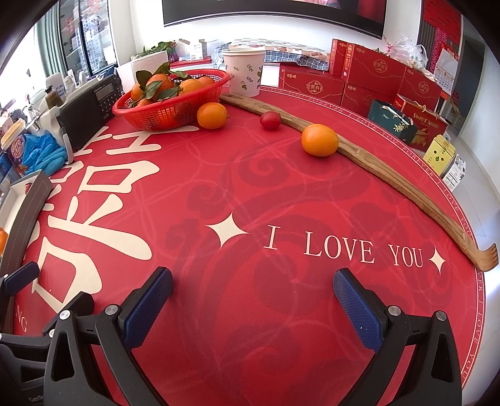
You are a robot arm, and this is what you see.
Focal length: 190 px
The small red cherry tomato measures 2.4 centimetres across.
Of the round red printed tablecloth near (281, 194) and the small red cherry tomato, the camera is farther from the small red cherry tomato.
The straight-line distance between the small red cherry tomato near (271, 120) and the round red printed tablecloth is 9.9 centimetres.
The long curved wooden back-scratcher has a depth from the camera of 15.8 centimetres.
